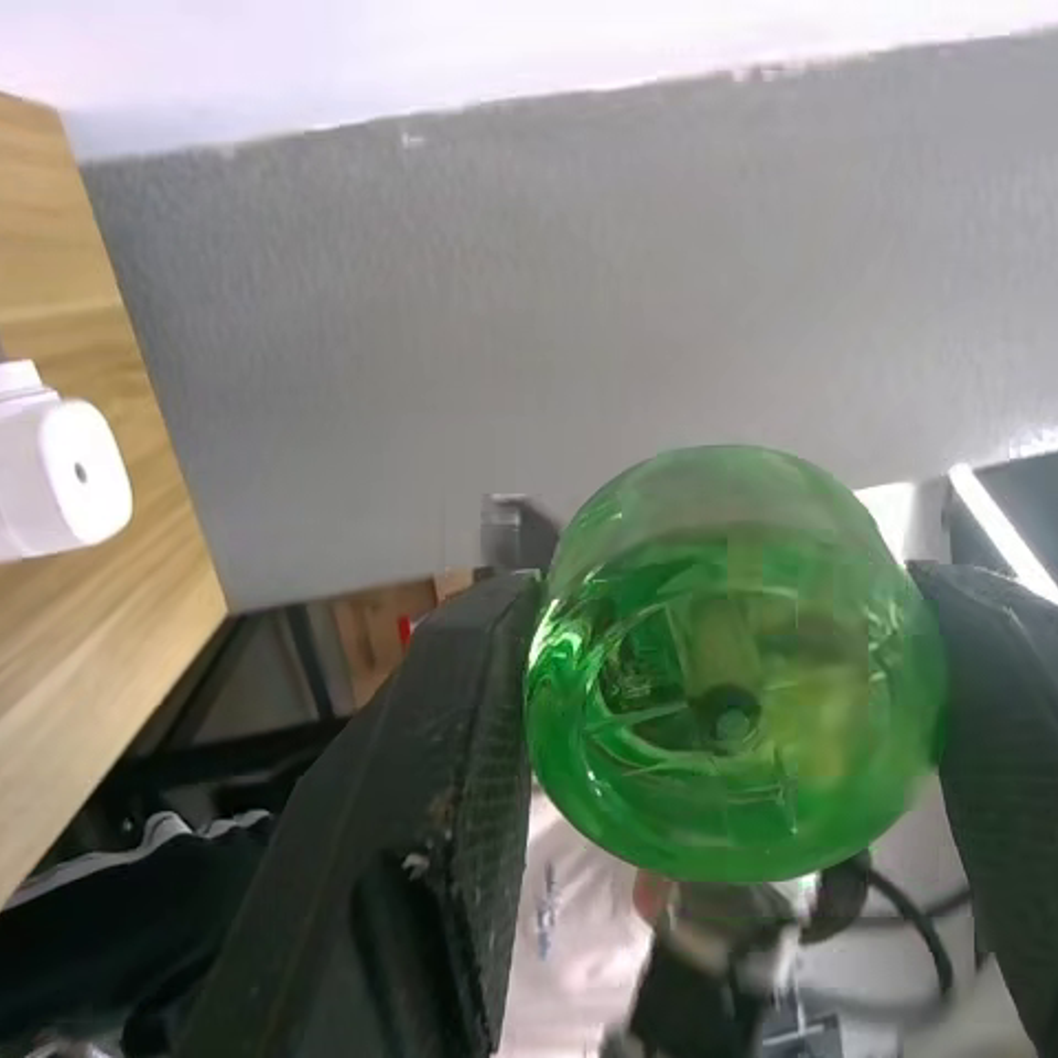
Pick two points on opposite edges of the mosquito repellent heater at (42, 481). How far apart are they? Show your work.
True size: about 6.8 cm
Endpoints: (42, 382), (42, 556)
Apparent size = 556 - 382 = 174 px
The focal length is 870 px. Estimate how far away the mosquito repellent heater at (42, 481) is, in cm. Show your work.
Distance from the camera = focal length * true size / apparent size = 870 * 6.8 / 174 = 34.0 cm
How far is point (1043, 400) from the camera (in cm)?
86.3
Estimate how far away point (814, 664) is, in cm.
8.0
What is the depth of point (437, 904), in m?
0.06
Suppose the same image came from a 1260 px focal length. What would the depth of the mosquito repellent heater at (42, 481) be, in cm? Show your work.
Distance from the camera = focal length * true size / apparent size = 1260 * 6.8 / 174 = 49.2 cm
